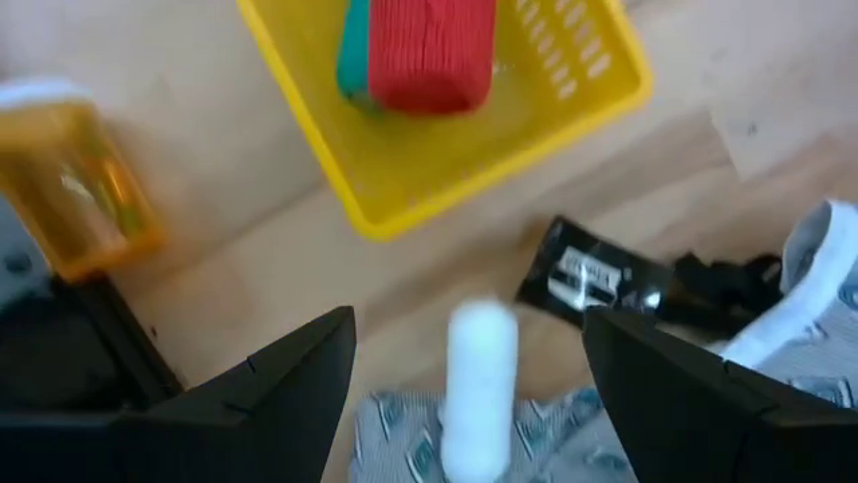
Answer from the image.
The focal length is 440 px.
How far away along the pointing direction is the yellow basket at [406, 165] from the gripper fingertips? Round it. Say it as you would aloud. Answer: Ten centimetres
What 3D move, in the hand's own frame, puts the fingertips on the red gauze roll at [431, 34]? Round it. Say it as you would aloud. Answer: Left one centimetre, then up seven centimetres, then forward four centimetres
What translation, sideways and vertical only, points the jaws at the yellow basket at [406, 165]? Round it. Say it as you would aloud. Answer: Left two centimetres, then up two centimetres
